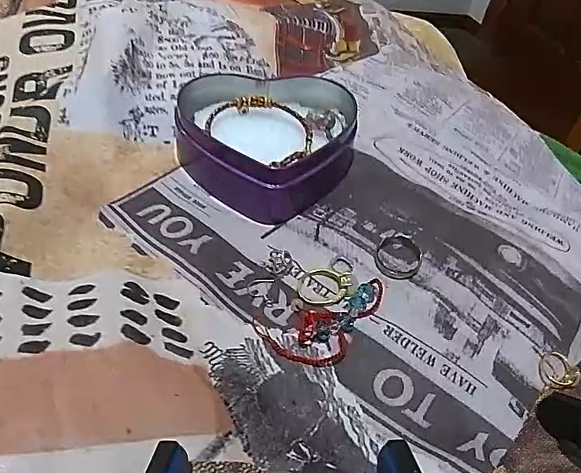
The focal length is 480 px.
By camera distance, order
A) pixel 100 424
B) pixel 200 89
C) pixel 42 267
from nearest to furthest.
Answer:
pixel 100 424, pixel 42 267, pixel 200 89

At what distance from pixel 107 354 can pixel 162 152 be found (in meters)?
0.153

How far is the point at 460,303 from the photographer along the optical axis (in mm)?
204

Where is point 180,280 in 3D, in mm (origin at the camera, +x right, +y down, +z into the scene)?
(-46, 18, 197)

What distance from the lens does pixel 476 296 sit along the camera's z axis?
20.8cm

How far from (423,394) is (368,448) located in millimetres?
33

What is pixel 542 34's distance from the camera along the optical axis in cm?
169.9

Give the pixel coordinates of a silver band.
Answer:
(398, 256)

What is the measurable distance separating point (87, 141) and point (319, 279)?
0.487ft

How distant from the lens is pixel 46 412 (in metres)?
0.118

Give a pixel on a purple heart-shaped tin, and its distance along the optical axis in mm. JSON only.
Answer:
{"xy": [275, 184], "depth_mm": 222}

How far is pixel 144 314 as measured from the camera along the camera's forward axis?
0.558 ft

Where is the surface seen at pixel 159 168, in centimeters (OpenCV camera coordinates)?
(-7.1, -3.9, 25.8)

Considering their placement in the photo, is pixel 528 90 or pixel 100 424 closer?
pixel 100 424

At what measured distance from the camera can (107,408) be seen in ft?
0.410

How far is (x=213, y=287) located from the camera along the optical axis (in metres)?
0.198

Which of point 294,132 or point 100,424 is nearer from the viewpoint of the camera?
point 100,424

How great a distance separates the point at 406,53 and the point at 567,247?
0.246m

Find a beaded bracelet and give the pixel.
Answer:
(255, 103)

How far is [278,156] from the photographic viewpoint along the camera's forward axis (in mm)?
240
